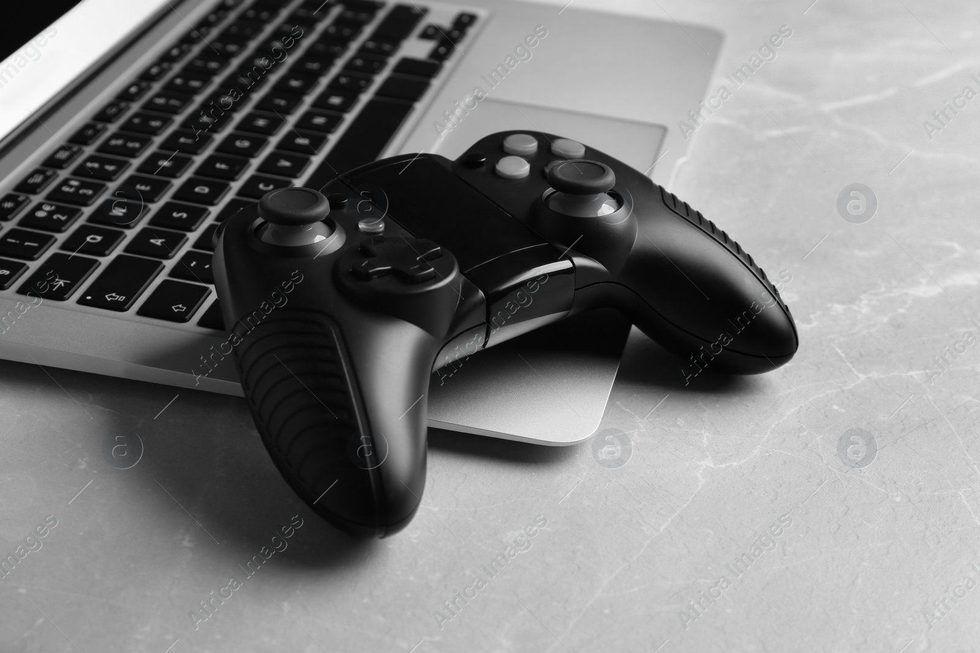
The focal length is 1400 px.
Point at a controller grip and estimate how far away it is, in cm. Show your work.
Location: (323, 423)
Endpoints: (262, 321), (387, 533)
Apparent span = √((387 − 262)² + (533 − 321)²) = 246 px
Real span ≈ 5.7 cm
Depth = focal length × real span / apparent span = 1400 × 5.7 / 246 = 32.4 cm
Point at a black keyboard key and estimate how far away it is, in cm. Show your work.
Location: (362, 138)
Endpoints: (310, 187), (404, 101)
Apparent span = √((404 − 310)² + (187 − 101)²) = 127 px
Real span ≈ 4.2 cm
Depth = focal length × real span / apparent span = 1400 × 4.2 / 127 = 46.3 cm
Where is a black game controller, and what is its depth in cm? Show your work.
Location: (460, 297)
Endpoints: (237, 355), (723, 234)
Apparent span = √((723 − 237)² + (355 − 234)²) = 501 px
Real span ≈ 12.6 cm
Depth = focal length × real span / apparent span = 1400 × 12.6 / 501 = 35.2 cm
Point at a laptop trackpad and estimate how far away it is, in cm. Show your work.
Location: (558, 123)
Endpoints: (433, 129), (663, 139)
Apparent span = √((663 − 433)² + (139 − 129)²) = 230 px
Real span ≈ 7.9 cm
Depth = focal length × real span / apparent span = 1400 × 7.9 / 230 = 48.1 cm
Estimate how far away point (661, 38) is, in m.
0.543
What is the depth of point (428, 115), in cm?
47.4
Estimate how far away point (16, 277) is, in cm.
38.4
